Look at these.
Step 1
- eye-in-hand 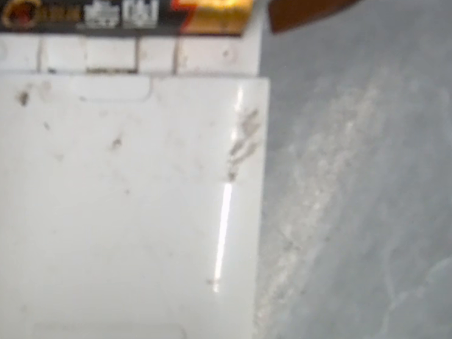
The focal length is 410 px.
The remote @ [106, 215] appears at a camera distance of seven centimetres.
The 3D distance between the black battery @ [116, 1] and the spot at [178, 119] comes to two centimetres.
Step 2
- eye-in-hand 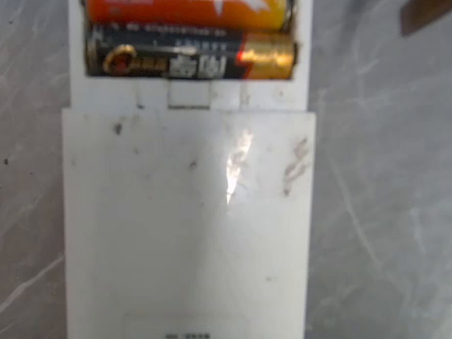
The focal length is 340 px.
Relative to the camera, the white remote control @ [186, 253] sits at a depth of seven centimetres.
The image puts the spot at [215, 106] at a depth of seven centimetres.
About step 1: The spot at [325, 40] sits ten centimetres from the camera.
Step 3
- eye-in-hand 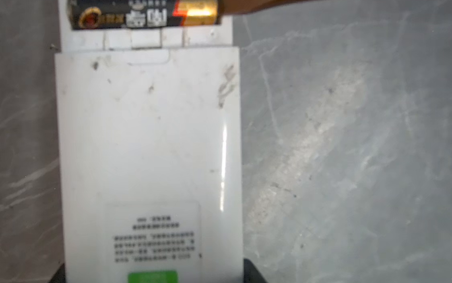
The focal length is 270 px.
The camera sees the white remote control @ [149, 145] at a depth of eight centimetres.
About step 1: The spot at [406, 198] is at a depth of ten centimetres.
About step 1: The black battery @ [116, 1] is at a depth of seven centimetres.
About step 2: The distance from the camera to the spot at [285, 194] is seven centimetres.
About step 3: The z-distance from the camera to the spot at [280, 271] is twelve centimetres.
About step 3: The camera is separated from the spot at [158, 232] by eight centimetres.
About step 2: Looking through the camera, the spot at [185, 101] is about seven centimetres away.
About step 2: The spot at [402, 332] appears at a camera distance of nine centimetres.
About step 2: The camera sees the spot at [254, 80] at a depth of eight centimetres.
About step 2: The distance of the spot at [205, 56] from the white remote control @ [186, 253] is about four centimetres.
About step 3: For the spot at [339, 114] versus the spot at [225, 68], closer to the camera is the spot at [225, 68].
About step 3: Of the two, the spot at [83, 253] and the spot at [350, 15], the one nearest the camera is the spot at [83, 253].
